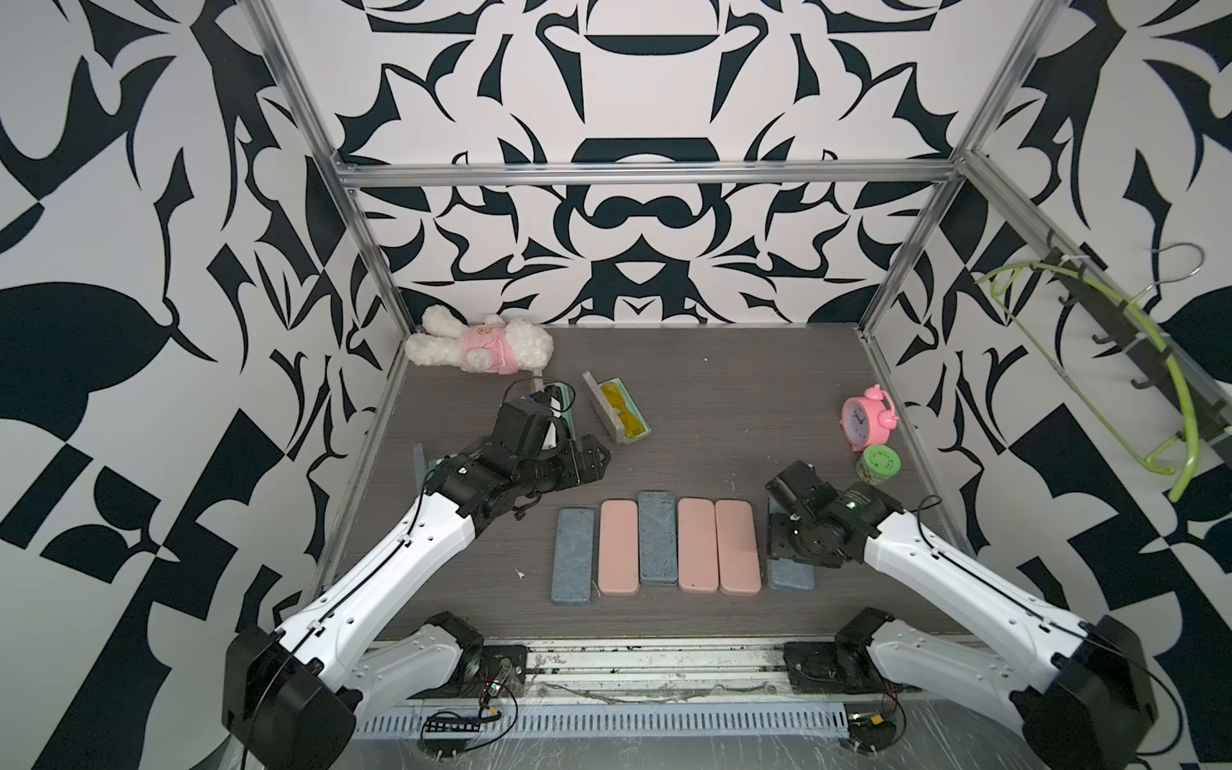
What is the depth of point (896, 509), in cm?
55.8
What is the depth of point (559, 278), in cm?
115.8
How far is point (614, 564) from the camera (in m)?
0.830
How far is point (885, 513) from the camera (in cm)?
55.6
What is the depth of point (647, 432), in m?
1.019
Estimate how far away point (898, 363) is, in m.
1.162
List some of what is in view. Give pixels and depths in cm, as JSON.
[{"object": "pink case with red glasses", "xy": [617, 519], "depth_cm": 87.7}, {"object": "mint case with white sunglasses", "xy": [657, 510], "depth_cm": 88.8}, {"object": "white plush toy pink outfit", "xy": [509, 346], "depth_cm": 107.1}]
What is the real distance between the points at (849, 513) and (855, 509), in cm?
0.9
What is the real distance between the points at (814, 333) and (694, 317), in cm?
31.0
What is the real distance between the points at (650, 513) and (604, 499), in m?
0.093
